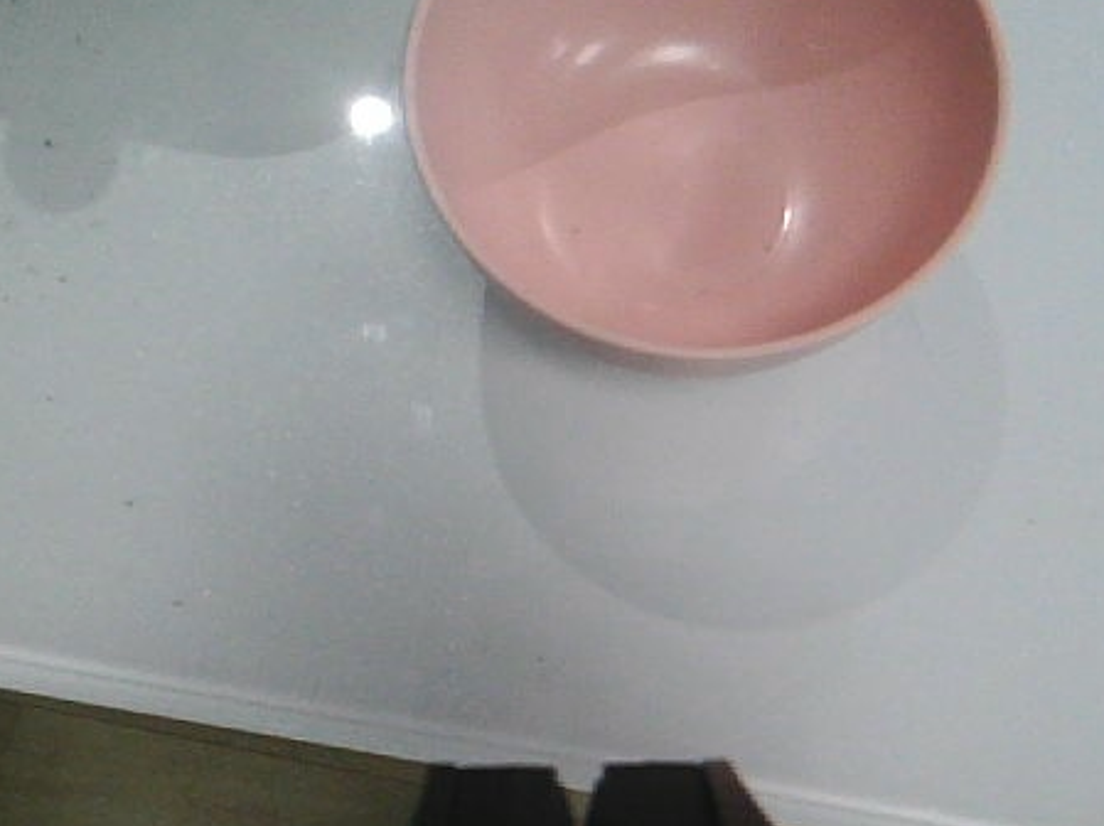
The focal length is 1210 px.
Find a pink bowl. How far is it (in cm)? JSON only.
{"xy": [704, 163], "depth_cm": 32.0}
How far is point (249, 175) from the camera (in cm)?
33.2
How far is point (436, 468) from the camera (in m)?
0.310
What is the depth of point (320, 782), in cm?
106.6
